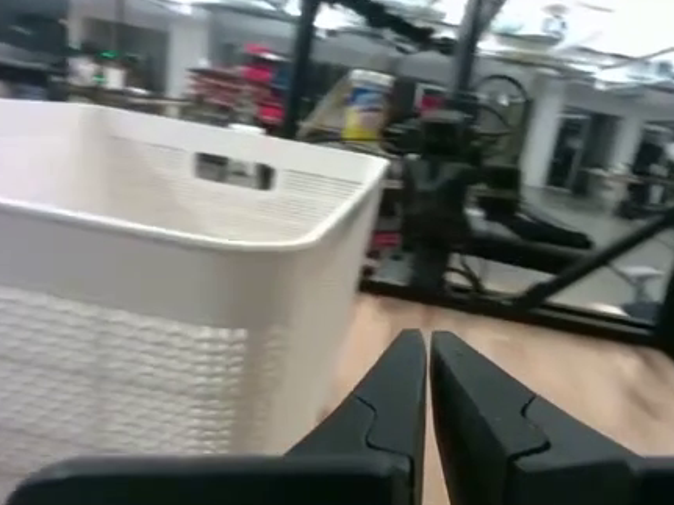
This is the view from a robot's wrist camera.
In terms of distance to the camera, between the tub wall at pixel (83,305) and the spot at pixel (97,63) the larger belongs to the spot at pixel (97,63).
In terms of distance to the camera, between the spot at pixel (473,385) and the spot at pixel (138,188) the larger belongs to the spot at pixel (138,188).
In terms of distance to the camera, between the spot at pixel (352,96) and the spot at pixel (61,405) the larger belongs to the spot at pixel (352,96).
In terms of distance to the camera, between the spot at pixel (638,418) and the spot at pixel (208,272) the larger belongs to the spot at pixel (638,418).
